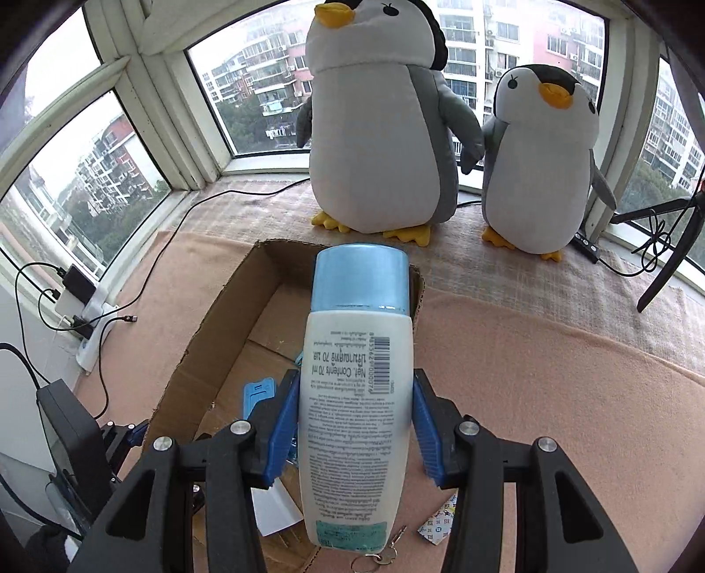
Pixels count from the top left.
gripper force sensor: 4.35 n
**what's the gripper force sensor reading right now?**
4.35 n

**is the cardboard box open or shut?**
open

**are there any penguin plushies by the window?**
yes, there are penguin plushies sitting by the window.

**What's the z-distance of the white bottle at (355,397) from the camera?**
0.089 m

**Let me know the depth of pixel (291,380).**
0.102 m

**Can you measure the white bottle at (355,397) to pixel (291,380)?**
0.029 m

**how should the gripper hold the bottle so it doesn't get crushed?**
gently, with a light even squeeze

